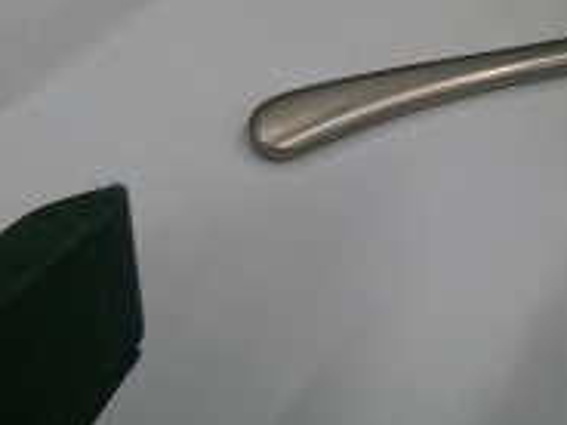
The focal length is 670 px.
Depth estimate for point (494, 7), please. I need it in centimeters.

~20.7 cm

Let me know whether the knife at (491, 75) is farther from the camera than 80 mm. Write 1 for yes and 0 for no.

1

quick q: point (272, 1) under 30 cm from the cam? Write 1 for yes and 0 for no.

1

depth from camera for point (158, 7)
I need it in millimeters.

~207 mm

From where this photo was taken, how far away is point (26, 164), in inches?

~6.9 in

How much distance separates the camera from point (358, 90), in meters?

~0.181 m

